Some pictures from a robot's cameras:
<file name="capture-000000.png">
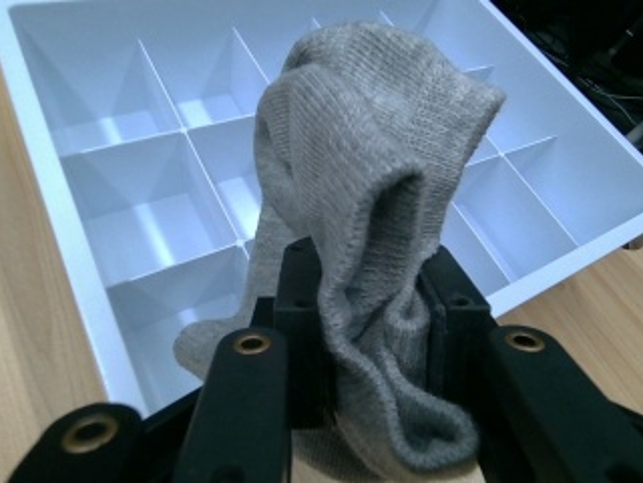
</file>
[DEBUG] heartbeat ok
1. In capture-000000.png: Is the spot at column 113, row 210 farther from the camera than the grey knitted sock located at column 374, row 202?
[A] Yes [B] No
[A] Yes
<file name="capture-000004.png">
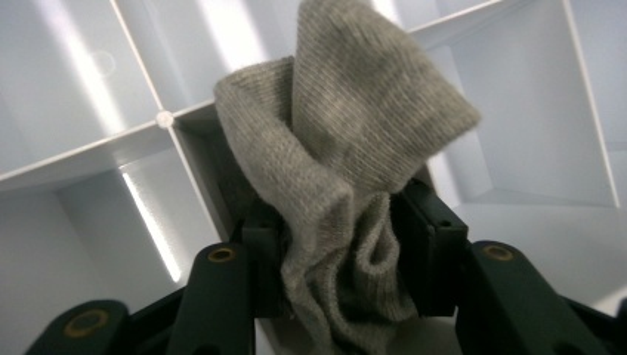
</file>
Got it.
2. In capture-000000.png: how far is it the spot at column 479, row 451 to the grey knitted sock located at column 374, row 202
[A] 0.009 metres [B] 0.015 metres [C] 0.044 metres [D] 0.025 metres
[C] 0.044 metres
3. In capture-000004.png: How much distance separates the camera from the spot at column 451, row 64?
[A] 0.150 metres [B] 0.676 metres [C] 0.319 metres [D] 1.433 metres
[A] 0.150 metres
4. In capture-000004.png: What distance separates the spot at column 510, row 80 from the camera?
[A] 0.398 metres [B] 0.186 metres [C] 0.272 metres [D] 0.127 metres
[D] 0.127 metres
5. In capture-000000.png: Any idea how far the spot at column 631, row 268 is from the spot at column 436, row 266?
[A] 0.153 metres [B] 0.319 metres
[B] 0.319 metres
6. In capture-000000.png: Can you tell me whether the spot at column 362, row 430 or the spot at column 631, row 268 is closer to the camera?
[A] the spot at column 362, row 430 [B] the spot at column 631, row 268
[A] the spot at column 362, row 430
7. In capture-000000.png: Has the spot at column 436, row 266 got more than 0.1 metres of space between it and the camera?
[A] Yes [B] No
[B] No
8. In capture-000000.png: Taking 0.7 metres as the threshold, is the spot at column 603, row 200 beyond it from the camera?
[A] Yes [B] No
[B] No
